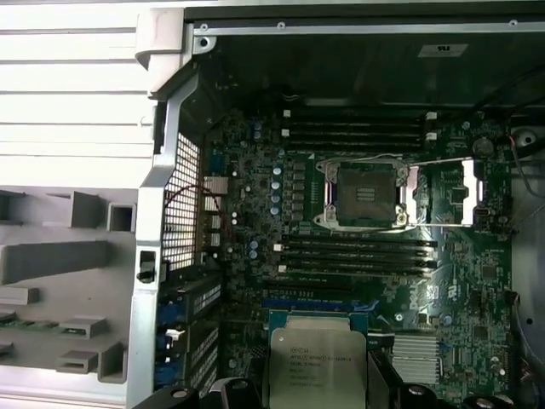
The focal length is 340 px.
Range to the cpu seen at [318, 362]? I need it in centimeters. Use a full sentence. The cpu seen at [318, 362] has a depth from the camera of 14.0 cm.
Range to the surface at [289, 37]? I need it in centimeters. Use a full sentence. The surface at [289, 37] has a depth from the camera of 21.6 cm.
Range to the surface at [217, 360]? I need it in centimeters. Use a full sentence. The surface at [217, 360] has a depth from the camera of 33.9 cm.
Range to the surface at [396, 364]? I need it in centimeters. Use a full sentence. The surface at [396, 364] has a depth from the camera of 32.6 cm.
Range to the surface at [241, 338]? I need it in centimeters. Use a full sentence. The surface at [241, 338] has a depth from the camera of 34.7 cm.
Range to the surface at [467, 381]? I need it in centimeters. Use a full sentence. The surface at [467, 381] has a depth from the camera of 32.4 cm.
